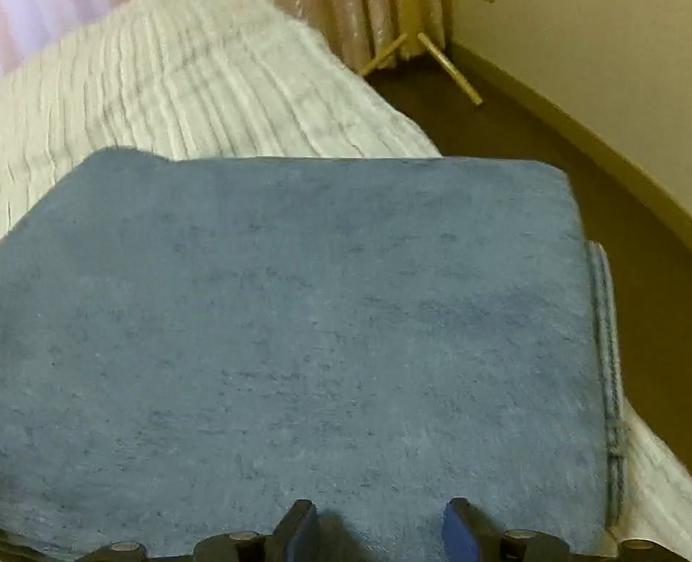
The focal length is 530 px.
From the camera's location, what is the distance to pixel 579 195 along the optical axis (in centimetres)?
109.1

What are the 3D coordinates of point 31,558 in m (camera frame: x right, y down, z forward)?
(-0.118, 0.095, 0.150)

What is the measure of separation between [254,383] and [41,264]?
15.4cm

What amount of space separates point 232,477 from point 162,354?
73 mm

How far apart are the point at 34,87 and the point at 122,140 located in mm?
324

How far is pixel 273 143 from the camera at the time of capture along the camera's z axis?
0.409 meters

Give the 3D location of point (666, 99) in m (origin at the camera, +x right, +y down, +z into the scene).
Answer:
(0.595, -0.375, 0.840)

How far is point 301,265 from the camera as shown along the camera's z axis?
0.236m

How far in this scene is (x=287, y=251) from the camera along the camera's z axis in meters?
0.243

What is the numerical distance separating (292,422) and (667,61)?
0.980 m

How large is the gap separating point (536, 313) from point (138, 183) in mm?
230

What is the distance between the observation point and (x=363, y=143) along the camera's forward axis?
39.5cm

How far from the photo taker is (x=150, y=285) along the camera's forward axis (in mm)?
244

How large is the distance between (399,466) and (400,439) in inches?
0.40

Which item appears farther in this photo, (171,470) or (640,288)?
(640,288)

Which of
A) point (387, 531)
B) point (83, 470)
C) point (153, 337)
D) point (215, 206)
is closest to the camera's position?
point (387, 531)

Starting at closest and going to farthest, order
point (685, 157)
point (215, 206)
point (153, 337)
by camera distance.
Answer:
point (153, 337) → point (215, 206) → point (685, 157)

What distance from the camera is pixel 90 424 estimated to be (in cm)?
19.6

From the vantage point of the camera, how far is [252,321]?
22.1 cm

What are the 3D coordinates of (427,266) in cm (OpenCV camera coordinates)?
(3.4, -0.7, 22.4)

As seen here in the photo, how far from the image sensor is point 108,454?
186 millimetres

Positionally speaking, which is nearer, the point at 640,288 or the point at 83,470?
the point at 83,470

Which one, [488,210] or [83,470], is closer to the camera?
[83,470]
